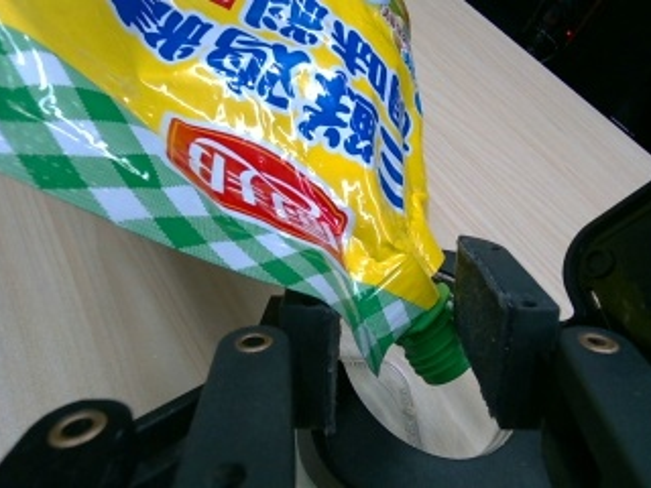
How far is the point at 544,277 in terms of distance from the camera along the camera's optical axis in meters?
0.280

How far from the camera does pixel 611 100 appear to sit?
1.493m

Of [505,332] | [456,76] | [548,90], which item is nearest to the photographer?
[505,332]

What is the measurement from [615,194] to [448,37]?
242mm

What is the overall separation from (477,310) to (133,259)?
0.547 ft

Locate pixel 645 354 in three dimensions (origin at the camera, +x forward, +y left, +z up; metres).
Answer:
(0.108, -0.083, -0.029)

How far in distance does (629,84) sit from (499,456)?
1.801 metres

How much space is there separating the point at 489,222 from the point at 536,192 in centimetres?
7.4

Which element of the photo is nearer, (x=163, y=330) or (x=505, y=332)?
(x=505, y=332)

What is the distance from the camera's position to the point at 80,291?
0.620ft

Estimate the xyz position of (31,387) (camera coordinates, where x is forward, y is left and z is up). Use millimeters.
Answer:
(163, 103, -51)

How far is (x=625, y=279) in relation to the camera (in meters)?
0.127

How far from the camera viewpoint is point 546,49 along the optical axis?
1718 mm

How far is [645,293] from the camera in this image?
0.396 feet

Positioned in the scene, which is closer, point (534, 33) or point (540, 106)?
point (540, 106)

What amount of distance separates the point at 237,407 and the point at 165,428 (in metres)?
0.016

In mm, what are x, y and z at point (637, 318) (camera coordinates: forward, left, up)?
(119, -89, -21)

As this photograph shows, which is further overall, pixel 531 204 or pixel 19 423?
pixel 531 204

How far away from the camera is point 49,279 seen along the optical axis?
0.619 ft

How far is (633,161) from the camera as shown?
43.4 centimetres

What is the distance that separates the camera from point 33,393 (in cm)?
16.2

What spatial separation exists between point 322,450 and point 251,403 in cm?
4.0

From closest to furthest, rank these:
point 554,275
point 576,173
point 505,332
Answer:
point 505,332 → point 554,275 → point 576,173
